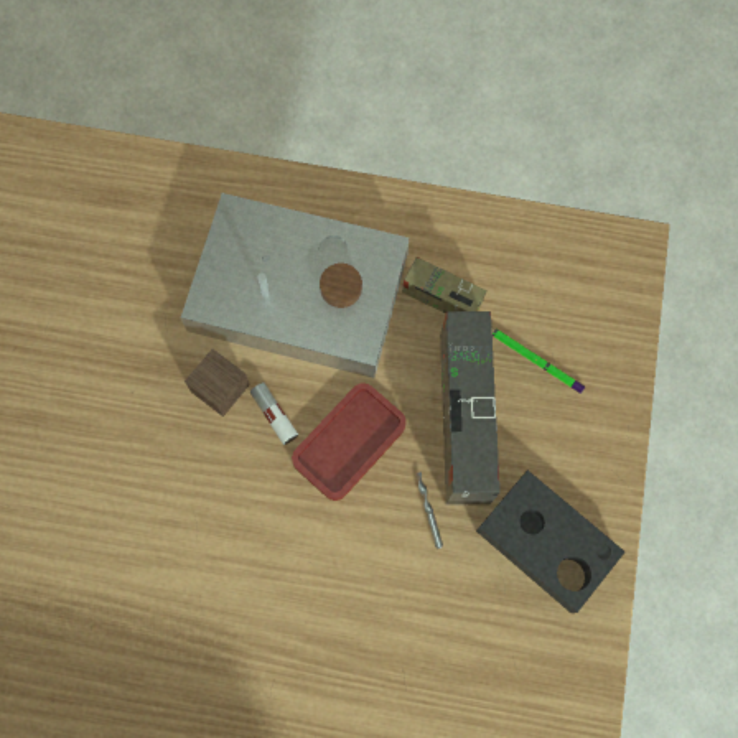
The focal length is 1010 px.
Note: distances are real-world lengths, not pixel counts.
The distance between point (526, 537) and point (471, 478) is 9 centimetres.
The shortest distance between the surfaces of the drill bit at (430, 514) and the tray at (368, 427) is 4 centimetres.
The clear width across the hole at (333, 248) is 3 centimetres.
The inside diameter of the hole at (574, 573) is 3 centimetres.
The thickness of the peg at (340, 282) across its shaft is 4 centimetres.
